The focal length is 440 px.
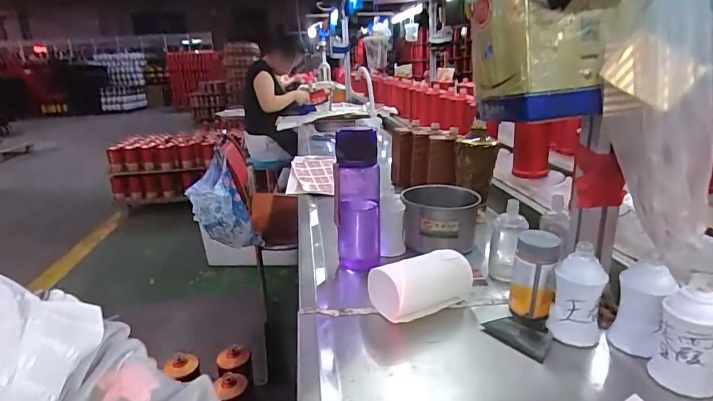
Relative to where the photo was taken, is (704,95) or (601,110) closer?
(704,95)

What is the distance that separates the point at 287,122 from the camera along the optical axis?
92.57 inches

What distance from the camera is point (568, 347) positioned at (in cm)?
52.4

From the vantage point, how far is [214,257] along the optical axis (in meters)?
2.39

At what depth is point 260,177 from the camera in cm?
271.3

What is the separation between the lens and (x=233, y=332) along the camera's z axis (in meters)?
1.63

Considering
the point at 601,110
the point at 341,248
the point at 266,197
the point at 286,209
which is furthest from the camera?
the point at 266,197

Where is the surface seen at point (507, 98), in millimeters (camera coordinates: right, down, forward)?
(168, -114, 488)

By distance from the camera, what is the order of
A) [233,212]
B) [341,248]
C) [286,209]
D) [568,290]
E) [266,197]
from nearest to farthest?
[568,290], [341,248], [233,212], [286,209], [266,197]

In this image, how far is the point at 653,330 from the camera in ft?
1.61

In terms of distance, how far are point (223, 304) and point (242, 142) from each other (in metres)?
1.27

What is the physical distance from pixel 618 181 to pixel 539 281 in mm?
162

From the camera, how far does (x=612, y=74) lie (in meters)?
0.46

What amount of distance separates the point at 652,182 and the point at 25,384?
527 mm

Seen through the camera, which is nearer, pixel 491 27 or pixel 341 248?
pixel 491 27

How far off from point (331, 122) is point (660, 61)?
82.04 inches

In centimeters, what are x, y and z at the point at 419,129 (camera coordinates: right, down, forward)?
(16.3, -18.4, 114.3)

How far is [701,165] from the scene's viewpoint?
0.41 m

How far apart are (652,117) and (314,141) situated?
65.19 inches

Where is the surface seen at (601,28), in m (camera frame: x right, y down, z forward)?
(0.248, -0.174, 0.444)

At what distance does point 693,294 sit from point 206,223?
1233 millimetres

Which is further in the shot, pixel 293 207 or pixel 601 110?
pixel 293 207

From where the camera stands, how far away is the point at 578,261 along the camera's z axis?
0.52 m
